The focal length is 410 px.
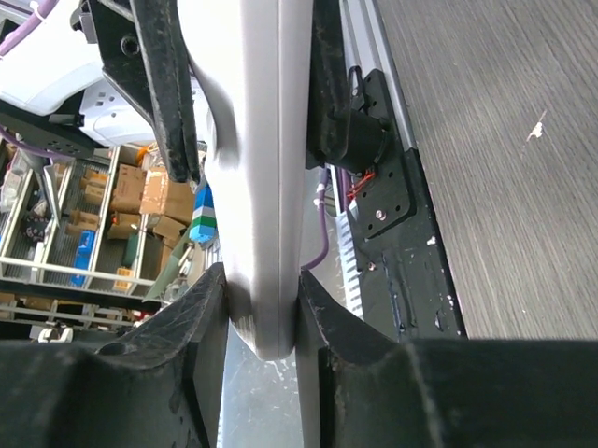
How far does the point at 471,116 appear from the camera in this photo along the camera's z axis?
1.165 ft

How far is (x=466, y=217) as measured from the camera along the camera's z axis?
33.7cm

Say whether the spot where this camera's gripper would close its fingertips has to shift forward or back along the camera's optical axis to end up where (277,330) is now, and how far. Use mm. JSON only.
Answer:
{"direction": "back", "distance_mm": 27}

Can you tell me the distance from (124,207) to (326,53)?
3.295 meters

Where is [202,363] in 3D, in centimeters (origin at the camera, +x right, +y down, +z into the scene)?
(-2.1, 3.0, 8.5)

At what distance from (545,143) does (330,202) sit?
257mm

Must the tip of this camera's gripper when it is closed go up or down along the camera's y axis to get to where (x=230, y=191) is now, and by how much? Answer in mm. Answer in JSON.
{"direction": "up", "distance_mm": 25}

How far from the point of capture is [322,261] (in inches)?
19.58

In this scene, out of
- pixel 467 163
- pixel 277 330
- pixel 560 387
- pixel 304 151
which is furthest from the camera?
pixel 467 163

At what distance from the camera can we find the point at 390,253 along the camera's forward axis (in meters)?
0.401

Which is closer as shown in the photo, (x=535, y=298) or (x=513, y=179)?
(x=535, y=298)

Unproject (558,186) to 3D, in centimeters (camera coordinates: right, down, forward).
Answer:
(17.2, -2.5, 28.0)

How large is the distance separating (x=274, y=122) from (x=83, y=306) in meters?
3.431

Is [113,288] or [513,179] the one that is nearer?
[513,179]

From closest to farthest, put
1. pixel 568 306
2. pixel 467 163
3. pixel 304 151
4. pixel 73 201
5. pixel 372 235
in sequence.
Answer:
pixel 304 151 < pixel 568 306 < pixel 467 163 < pixel 372 235 < pixel 73 201

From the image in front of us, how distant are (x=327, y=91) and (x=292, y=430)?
0.484 metres

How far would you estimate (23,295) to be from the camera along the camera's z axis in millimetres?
2829

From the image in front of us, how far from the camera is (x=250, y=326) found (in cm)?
12.1

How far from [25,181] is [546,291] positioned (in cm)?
339.9

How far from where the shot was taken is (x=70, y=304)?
9.833 feet

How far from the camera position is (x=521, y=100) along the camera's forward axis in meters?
0.317

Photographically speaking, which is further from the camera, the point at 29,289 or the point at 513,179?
the point at 29,289

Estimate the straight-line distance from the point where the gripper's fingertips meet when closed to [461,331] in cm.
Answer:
22.8

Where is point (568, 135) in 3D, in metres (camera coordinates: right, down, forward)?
(0.180, -0.059, 0.282)

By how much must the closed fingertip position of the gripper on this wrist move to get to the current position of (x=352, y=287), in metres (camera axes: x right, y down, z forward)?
(0.070, 0.050, 0.289)

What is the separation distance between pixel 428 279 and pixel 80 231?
10.115ft

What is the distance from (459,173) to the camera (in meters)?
0.352
